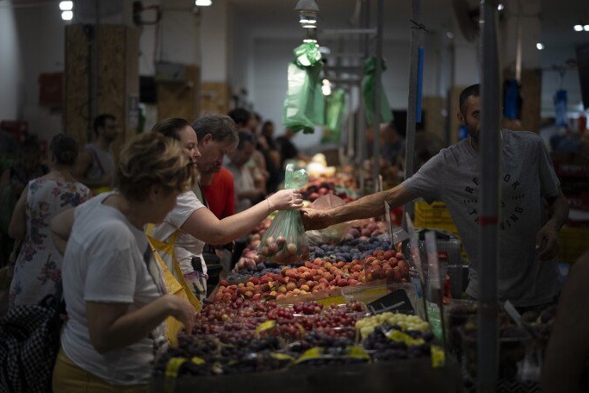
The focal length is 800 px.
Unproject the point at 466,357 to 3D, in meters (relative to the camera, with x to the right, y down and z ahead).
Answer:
(0.58, 0.54, 2.70)

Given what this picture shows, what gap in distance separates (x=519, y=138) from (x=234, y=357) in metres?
1.98

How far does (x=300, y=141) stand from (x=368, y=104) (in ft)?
82.3

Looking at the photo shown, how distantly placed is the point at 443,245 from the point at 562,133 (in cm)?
1642

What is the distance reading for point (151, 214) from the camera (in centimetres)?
274

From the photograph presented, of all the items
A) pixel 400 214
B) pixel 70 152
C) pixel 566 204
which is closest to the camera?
pixel 566 204

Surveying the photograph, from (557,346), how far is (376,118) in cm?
500

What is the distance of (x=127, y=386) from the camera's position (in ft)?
9.12

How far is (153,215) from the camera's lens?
275cm

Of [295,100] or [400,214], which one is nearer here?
[295,100]

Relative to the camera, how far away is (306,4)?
5502mm

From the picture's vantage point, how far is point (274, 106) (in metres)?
31.0

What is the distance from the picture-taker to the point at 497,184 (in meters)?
2.49

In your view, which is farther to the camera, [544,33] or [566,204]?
[544,33]

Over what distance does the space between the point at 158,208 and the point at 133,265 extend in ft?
0.70

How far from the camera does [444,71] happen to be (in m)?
27.1

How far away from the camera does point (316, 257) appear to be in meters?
4.98

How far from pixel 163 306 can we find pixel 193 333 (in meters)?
0.52

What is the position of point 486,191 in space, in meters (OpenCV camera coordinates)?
(0.60, -0.01, 2.48)

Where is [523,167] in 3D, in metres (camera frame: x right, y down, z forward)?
(1.12, -0.14, 3.88)

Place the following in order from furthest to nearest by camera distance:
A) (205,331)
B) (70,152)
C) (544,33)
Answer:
(544,33) → (70,152) → (205,331)

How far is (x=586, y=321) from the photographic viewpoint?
2229mm
